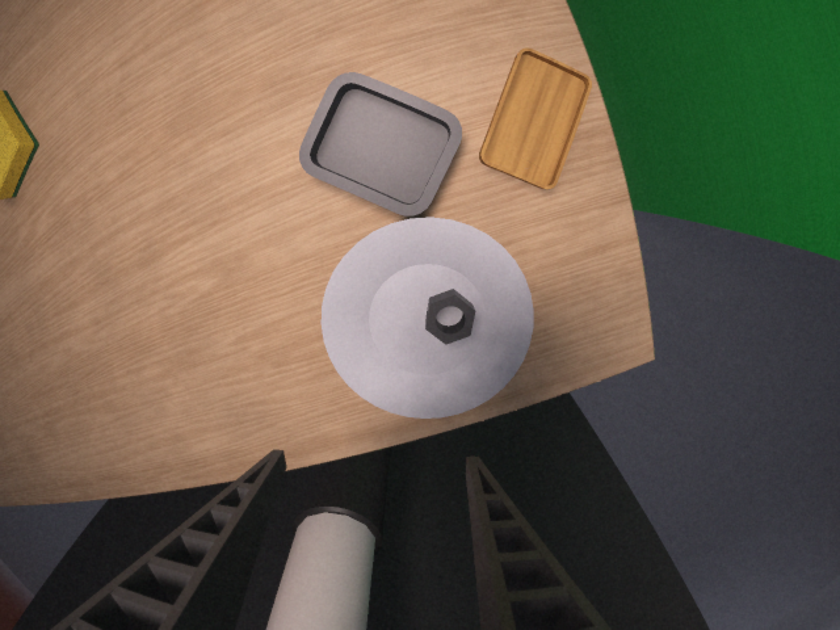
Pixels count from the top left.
> Check whether the tray located at <379, 143> sits less than 60cm away from the jaw tips.
yes
> how far is the tray located at <536, 118> away from the gripper tips
[cm] No need to be exact. Number only.
25
> How much do I need to move up or down, in my own frame, to center the gripper on the point at <449, 120>? [cm] No need to be exact.
up: 11
> From the wrist camera, does the nut show up left or right of the gripper?
right
> Quick one: depth of the nut? [cm] No need to be exact. Number only.
29
> Report the distance the plate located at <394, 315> lies ahead of the fingertips along the gripper's heading. [cm] No need to be exact. Number only.
21
> gripper to the point at <503, 356>: go left or go right?
right
